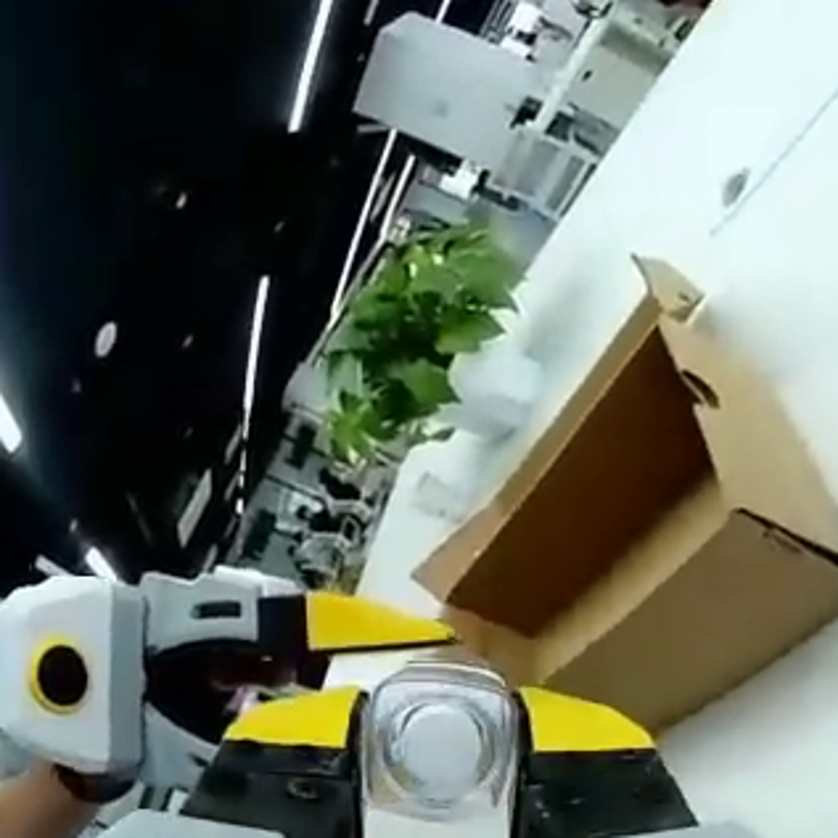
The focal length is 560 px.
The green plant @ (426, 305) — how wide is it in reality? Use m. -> 0.151 metres
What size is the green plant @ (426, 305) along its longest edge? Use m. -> 0.383 metres
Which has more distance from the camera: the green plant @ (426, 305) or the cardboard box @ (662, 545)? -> the green plant
